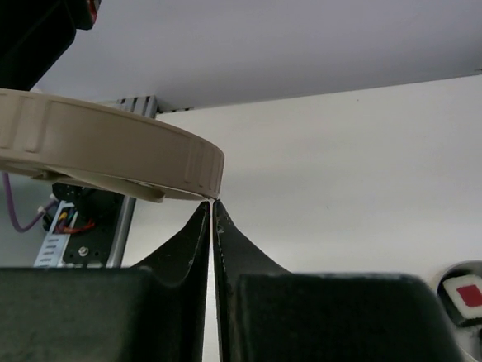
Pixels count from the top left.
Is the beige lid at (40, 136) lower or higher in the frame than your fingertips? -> higher
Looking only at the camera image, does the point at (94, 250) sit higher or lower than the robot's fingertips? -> lower
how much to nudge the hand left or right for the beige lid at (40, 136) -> 4.8 cm to the left
